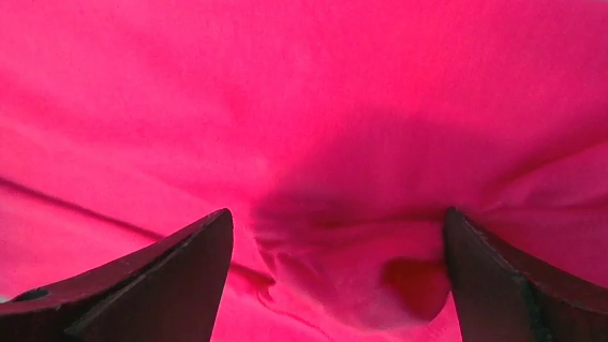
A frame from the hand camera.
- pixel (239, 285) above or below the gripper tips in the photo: below
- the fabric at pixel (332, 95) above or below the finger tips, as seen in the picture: above
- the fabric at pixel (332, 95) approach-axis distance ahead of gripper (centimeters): 3.4
